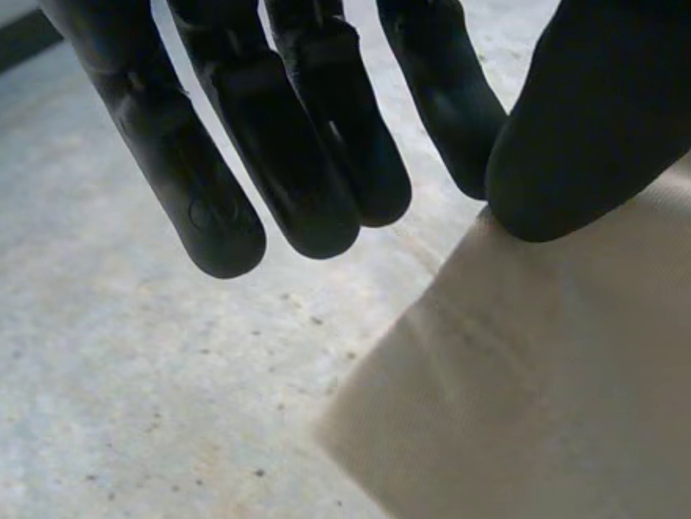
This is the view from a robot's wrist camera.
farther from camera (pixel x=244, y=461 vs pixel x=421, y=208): pixel x=421, y=208
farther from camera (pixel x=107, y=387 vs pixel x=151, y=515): pixel x=107, y=387
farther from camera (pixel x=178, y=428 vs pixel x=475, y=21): pixel x=475, y=21
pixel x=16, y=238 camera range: 92.1 centimeters
